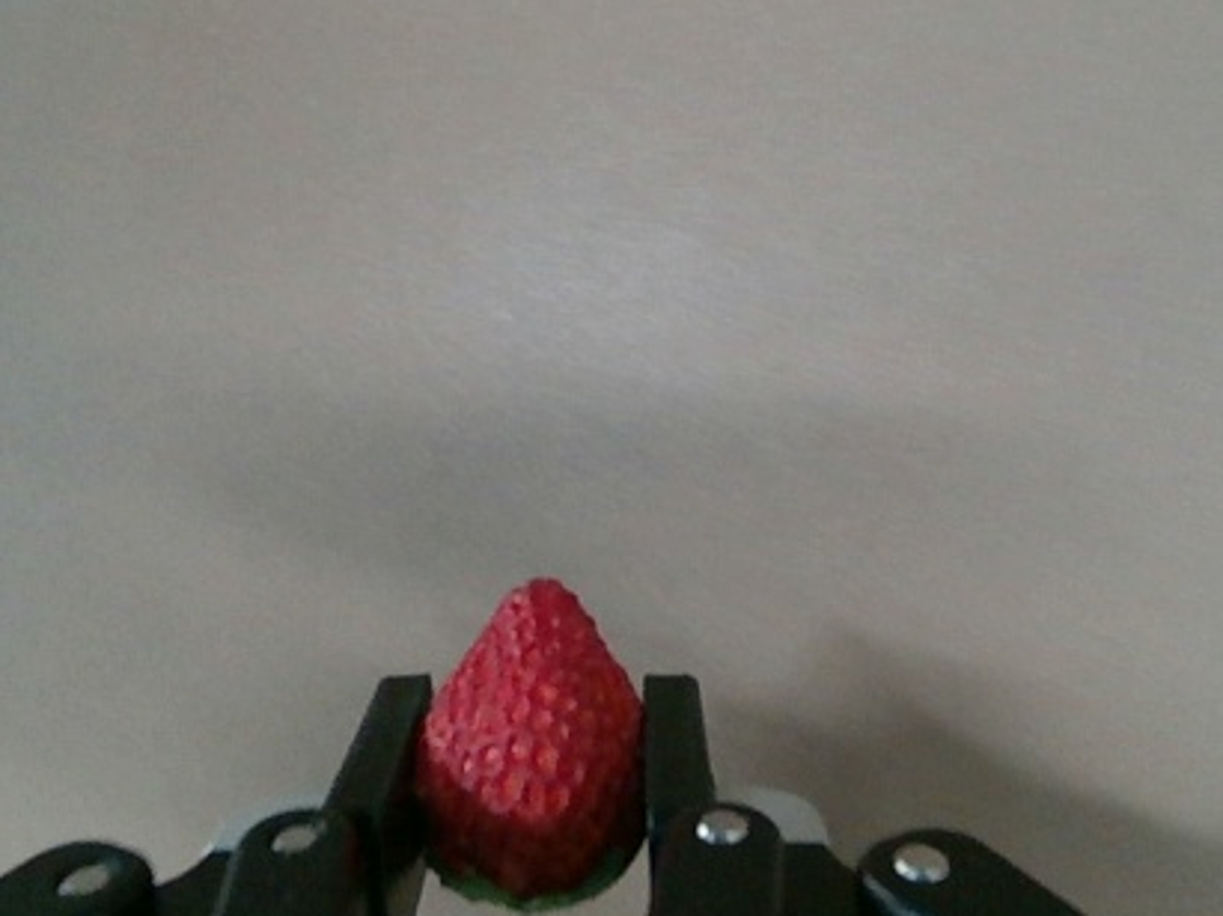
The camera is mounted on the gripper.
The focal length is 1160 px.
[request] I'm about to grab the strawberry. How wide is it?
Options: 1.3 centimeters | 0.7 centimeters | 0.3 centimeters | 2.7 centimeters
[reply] 2.7 centimeters
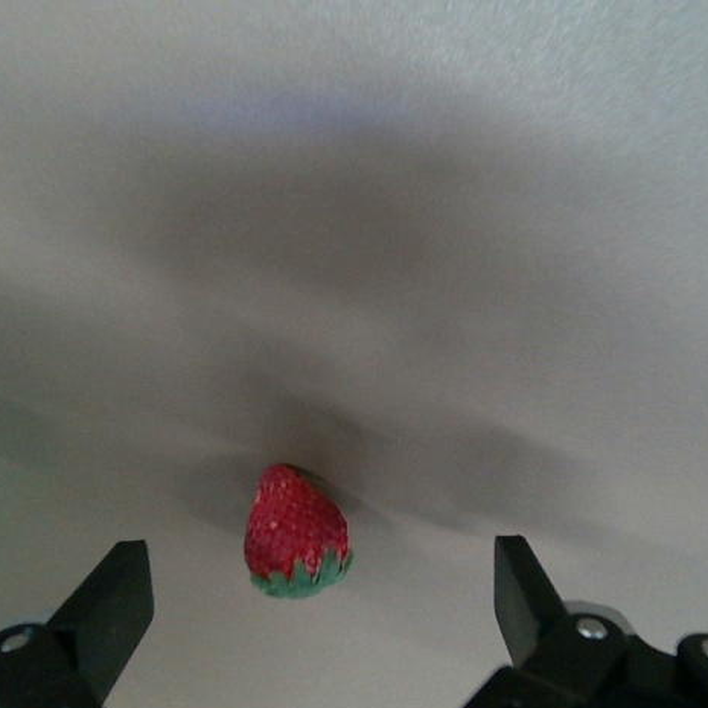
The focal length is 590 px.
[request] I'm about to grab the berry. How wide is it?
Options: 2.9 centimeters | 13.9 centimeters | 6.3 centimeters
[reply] 2.9 centimeters
